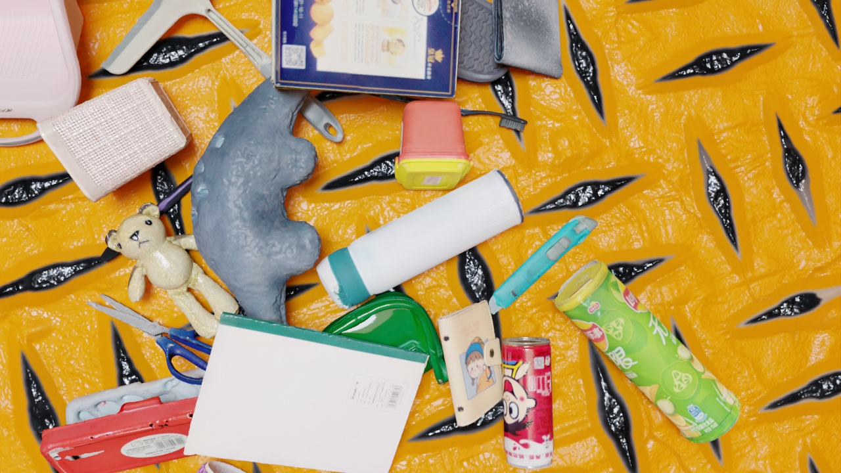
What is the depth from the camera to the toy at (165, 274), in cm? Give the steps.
Edge pixels: (130, 215), (211, 338)
Actual size across the view ≈ 15.5 cm
Size in the image = √((211 - 130)² + (338 - 215)²) = 147 px
Focal length ≈ 600 px
Distance = focal length · actual size / size in the image = 600 · 15.5 / 147 = 63.3 cm
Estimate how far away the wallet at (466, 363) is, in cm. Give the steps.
Edge pixels: (463, 308), (484, 414)
Actual size across the view ≈ 11.7 cm
Size in the image = √((484 - 463)² + (414 - 308)²) = 108 px
Distance = focal length · actual size / size in the image = 600 · 11.7 / 108 = 65.0 cm
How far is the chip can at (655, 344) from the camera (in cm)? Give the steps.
Edge pixels: (571, 276), (726, 432)
Actual size across the view ≈ 23.9 cm
Size in the image = √((726 - 571)² + (432 - 276)²) = 220 px
Distance = focal length · actual size / size in the image = 600 · 23.9 / 220 = 65.2 cm
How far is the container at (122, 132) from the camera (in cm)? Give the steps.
Edge pixels: (60, 162), (168, 97)
Actual size across the view ≈ 13.1 cm
Size in the image = √((168 - 60)² + (162 - 97)²) = 126 px
Distance = focal length · actual size / size in the image = 600 · 13.1 / 126 = 62.4 cm
